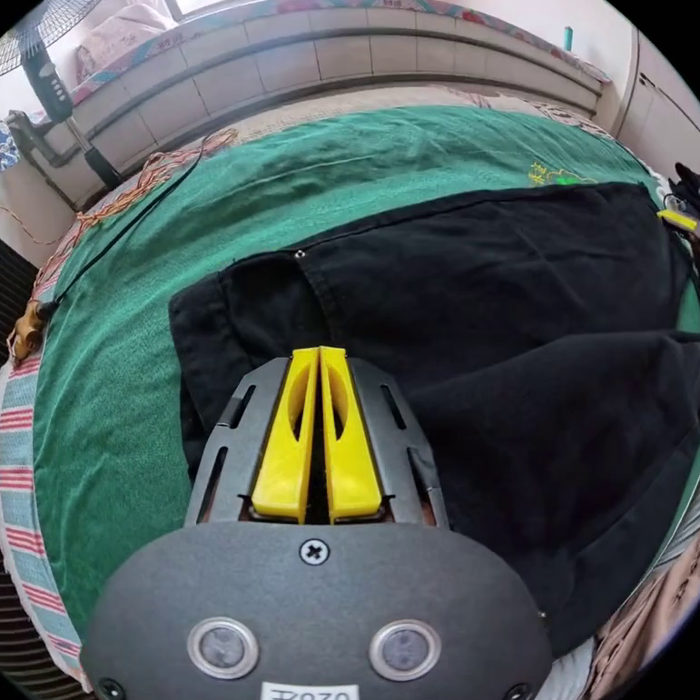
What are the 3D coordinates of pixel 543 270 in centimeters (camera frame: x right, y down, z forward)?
(18.7, -7.6, 20.1)

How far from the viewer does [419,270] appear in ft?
0.663

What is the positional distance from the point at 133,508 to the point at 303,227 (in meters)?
0.341

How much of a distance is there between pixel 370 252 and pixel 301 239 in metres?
0.083

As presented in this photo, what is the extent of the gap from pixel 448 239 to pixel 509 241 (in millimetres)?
70

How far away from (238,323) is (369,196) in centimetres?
21.9

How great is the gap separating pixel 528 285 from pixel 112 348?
444mm

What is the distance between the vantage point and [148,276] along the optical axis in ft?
0.860

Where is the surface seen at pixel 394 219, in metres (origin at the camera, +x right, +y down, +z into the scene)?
(0.046, -0.128, 0.234)

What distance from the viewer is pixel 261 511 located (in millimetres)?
58

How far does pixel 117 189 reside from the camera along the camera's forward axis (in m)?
0.400

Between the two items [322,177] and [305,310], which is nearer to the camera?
[305,310]

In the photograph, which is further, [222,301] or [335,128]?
[335,128]

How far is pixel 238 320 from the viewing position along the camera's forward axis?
19.5cm

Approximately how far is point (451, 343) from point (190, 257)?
0.306 metres

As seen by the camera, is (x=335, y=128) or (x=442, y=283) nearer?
(x=442, y=283)

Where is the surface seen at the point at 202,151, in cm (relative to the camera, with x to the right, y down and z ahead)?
(-28.3, -40.4, 36.4)

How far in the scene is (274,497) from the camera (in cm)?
6.0

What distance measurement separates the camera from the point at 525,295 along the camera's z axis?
7.60 inches

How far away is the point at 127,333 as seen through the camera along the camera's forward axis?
8.90 inches

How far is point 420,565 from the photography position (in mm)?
43
